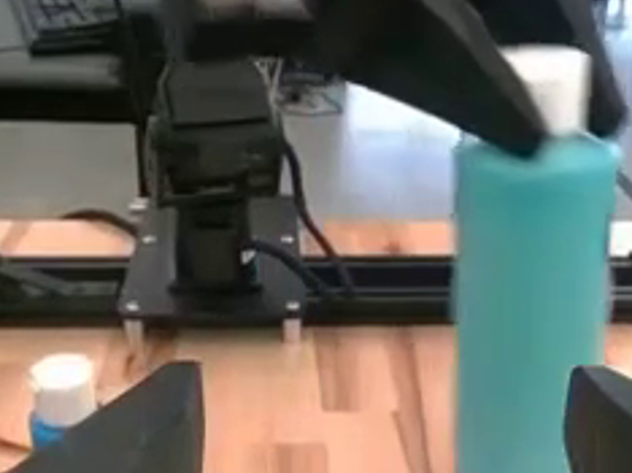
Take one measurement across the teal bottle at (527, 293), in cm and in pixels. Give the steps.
Real span ≈ 4.6 cm
Edge pixels: (454, 292), (608, 296)
Span in pixels = √((608 - 454)² + (296 - 292)²) = 154 px
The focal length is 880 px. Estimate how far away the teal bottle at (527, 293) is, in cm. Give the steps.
Distance = focal length · real span / span in pixels = 880 · 4.6 / 154 = 26.3 cm
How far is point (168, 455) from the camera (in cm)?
8.5
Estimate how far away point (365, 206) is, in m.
3.11
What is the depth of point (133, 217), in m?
0.73
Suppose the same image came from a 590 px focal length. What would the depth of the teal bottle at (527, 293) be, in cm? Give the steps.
Distance = focal length · real span / span in pixels = 590 · 4.6 / 154 = 17.6 cm
